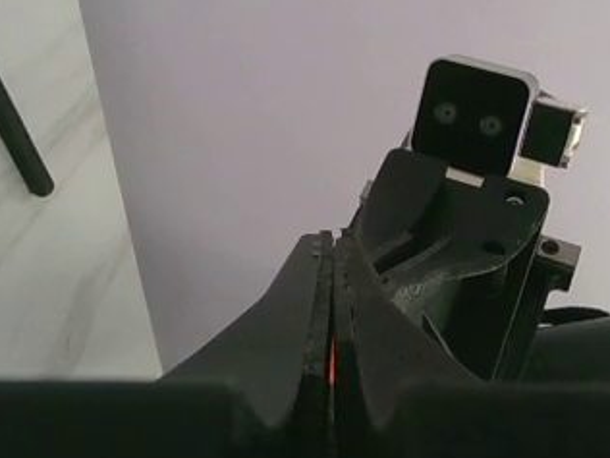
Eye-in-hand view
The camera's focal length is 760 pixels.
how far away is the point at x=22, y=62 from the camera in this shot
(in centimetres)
Roughly 60.1 centimetres.
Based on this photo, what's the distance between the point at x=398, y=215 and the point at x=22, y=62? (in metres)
About 0.464 metres.
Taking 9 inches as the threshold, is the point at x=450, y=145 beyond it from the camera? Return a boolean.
true
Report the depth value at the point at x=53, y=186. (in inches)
The depth is 22.8 inches.
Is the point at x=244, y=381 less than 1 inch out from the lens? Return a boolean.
false
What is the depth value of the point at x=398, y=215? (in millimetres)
It's 235 millimetres away.
